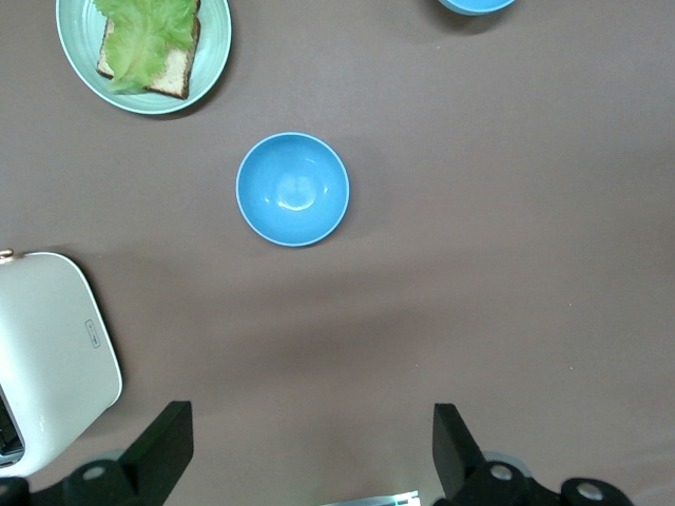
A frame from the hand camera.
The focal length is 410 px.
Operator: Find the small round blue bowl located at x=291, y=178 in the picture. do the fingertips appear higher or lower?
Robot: Lower.
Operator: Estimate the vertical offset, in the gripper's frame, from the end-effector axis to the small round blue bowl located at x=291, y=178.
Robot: 13.1 cm up.
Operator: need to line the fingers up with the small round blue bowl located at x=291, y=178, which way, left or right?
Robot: Left.
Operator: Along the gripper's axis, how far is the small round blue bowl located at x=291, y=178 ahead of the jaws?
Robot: 37.0 cm.
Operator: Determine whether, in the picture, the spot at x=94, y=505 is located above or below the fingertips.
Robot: Below.
